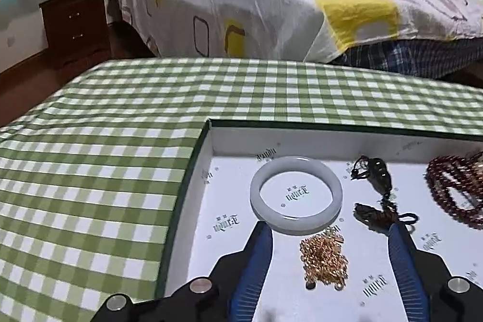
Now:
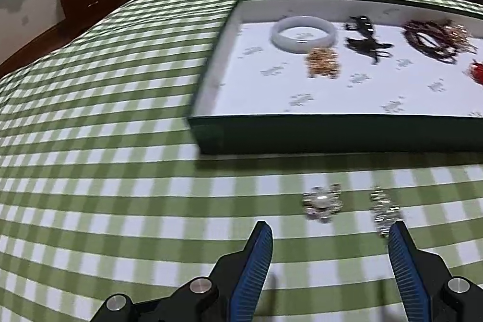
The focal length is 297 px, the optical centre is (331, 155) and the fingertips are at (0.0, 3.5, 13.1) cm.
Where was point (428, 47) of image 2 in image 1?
[460, 209]
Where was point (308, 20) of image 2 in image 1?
[303, 164]
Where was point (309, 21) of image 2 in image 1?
[305, 165]
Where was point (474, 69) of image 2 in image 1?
out of view
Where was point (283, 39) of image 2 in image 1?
[266, 209]
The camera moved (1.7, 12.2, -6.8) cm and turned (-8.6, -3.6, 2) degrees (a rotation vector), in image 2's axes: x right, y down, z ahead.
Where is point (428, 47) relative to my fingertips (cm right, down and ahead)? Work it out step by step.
Same point in image 1: (460, 209)
Lens distortion: too large to triangulate
Estimated depth ~ 29.3 cm
Right of the camera ~ 10.4 cm
Down from the camera ~ -11.7 cm
From the fingertips = (right, down, depth) - fingertips = (10.4, -11.7, 29.3) - (0.0, 3.5, 13.1) = (10.4, -15.2, 16.2) cm
If I closed now, would that point be between the fingertips? no
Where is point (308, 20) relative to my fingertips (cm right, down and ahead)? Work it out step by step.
Same point in image 1: (303, 164)
Lens distortion: too large to triangulate
Estimated depth ~ 30.6 cm
Right of the camera ~ -2.6 cm
Down from the camera ~ -15.1 cm
From the fingertips = (right, down, depth) - fingertips = (-2.6, -15.1, 30.6) - (0.0, 3.5, 13.1) = (-2.6, -18.6, 17.5) cm
If I closed now, would that point be between the fingertips? no
